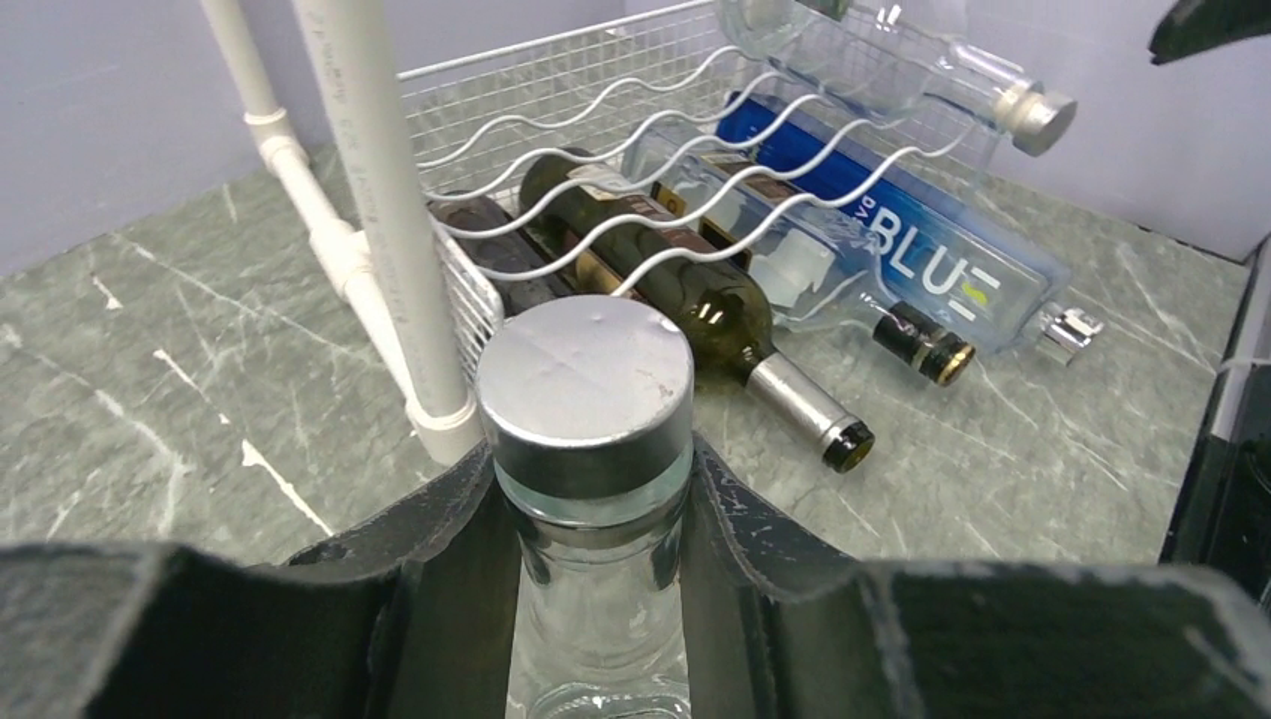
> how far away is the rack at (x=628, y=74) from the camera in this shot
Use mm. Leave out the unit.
463
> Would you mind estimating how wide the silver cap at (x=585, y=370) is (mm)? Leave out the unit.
31
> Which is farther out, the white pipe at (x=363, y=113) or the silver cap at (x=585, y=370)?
white pipe
